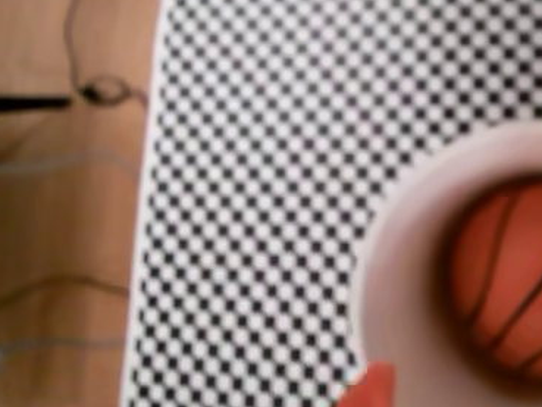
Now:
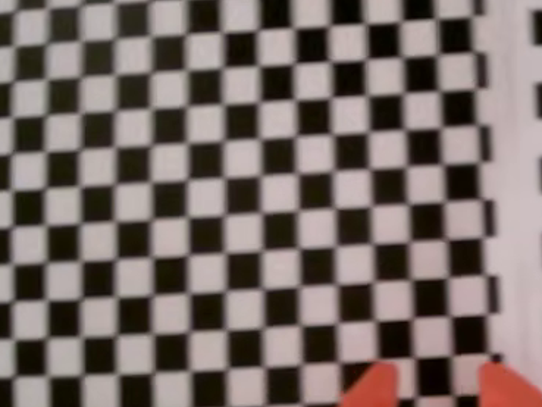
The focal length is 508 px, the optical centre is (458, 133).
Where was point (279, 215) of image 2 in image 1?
out of view
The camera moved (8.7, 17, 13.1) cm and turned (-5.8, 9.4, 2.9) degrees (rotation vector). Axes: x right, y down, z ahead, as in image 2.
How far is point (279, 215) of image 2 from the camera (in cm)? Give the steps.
In image 1: out of view, so can't triangulate
Depth ≈ 8.8 cm
